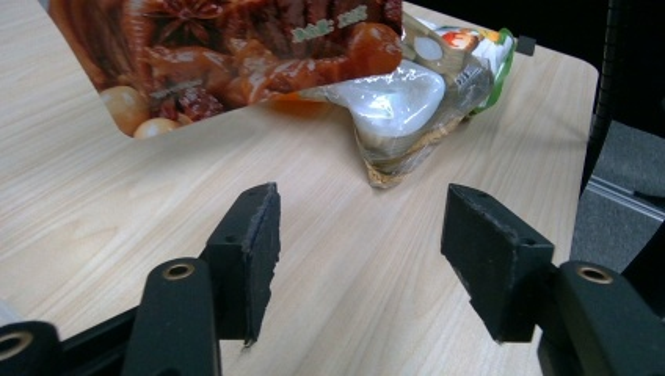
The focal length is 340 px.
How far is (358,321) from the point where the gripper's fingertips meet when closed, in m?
0.09

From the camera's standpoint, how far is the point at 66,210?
7.97 inches

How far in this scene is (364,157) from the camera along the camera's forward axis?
9.49 inches

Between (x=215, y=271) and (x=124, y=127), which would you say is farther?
(x=124, y=127)

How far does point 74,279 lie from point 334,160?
0.17 meters

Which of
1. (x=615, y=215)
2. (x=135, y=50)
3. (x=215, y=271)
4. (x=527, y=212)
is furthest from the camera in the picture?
(x=615, y=215)

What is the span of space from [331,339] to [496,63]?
260 mm

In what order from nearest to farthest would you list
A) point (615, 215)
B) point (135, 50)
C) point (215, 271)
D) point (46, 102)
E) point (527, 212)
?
point (215, 271) → point (135, 50) → point (527, 212) → point (46, 102) → point (615, 215)

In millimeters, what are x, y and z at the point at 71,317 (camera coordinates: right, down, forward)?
(-127, 63, 164)

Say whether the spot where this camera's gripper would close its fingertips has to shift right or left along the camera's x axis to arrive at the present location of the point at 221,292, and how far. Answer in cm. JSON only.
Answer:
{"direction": "left", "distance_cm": 3.3}

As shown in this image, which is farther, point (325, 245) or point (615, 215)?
point (615, 215)

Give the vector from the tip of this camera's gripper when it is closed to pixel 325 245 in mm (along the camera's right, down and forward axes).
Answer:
(-14, 27, 91)

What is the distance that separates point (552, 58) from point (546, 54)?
0.01m

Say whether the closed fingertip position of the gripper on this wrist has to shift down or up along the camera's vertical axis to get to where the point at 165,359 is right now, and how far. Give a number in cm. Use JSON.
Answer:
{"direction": "down", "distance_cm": 1.6}

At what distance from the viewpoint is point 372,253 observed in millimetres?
204

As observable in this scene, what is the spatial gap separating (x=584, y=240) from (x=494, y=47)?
0.99m

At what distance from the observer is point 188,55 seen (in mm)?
181

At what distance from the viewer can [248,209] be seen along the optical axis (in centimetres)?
8.6

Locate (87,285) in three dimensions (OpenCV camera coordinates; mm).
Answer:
(-127, 51, 175)

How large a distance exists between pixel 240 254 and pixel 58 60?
1.144 ft

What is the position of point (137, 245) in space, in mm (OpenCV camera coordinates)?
(-111, 32, 192)

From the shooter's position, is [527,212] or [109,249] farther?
[527,212]

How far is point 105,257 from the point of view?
18.6 centimetres

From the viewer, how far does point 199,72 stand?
188 millimetres

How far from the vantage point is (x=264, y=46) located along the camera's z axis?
0.19 metres

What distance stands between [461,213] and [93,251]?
19.5 centimetres

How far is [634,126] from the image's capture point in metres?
1.21
